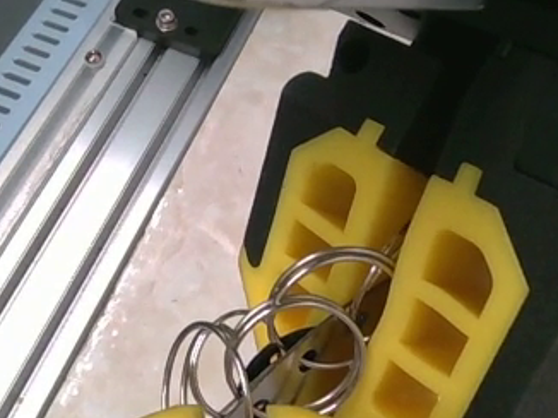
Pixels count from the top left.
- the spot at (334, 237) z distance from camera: 11.8cm
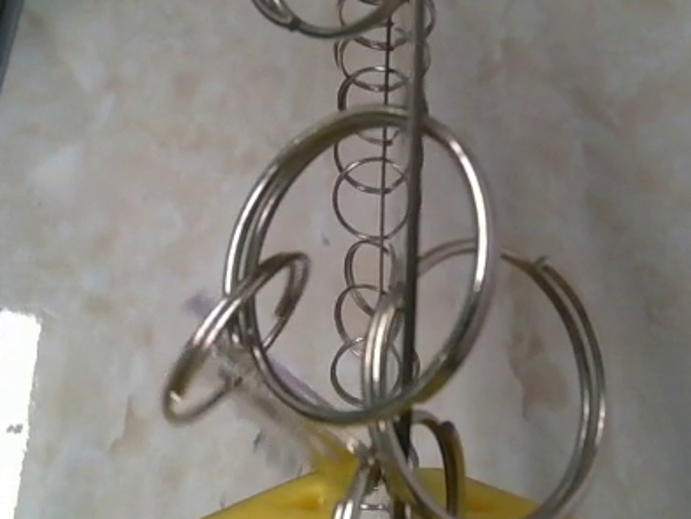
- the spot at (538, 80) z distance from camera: 44.2cm
